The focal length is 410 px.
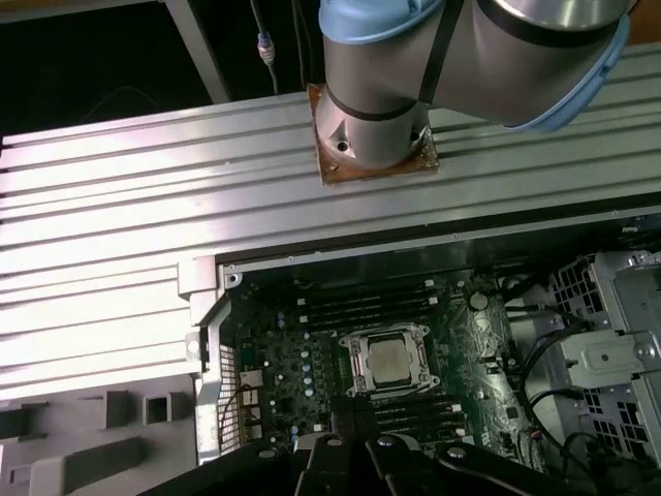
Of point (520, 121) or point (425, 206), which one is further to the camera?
point (425, 206)

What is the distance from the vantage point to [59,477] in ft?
1.07

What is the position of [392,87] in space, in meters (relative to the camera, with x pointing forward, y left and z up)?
(0.405, -0.064, 0.163)

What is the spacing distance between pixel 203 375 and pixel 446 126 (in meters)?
0.45

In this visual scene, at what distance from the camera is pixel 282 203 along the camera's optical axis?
0.55m

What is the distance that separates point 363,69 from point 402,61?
0.132 ft

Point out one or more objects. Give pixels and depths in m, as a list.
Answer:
- cpu cover (384, 333): 0.461 m

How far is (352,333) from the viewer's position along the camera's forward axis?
467 millimetres

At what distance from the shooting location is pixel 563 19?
296mm

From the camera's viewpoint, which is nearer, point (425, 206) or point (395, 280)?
point (395, 280)

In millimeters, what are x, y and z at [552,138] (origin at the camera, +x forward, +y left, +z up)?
(562, -309, 156)

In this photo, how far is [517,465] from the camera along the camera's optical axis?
0.10 m

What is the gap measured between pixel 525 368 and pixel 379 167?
0.29 meters

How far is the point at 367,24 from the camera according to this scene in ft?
1.13

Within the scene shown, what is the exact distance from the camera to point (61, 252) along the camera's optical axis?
53.7 centimetres

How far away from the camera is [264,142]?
22.64 inches

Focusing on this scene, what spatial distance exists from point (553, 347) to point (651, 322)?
10.7 centimetres

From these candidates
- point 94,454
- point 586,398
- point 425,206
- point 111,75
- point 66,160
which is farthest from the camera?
point 111,75
